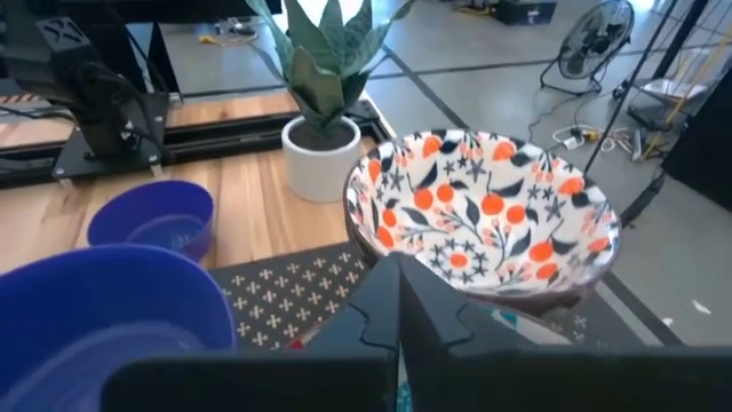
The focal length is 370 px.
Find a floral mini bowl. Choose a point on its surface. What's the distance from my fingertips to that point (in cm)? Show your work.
Where the fingertips would meet: pixel (399, 271), depth ≈ 10.9 cm
Floral mini bowl: pixel (480, 218), depth ≈ 21.8 cm
Ahead = object depth - fingertip depth = 21.8 - 10.9 = 10.9 cm
Right of the fingertips ≈ 5.8 cm
Down from the fingertips ≈ -1.3 cm
Distance = √(ahead² + right² + down²) = √(10.9² + 5.8² + (-1.3)²) = 12.4 cm
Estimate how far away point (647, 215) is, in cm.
172.0
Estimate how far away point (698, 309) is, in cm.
135.3
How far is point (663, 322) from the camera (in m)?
1.311
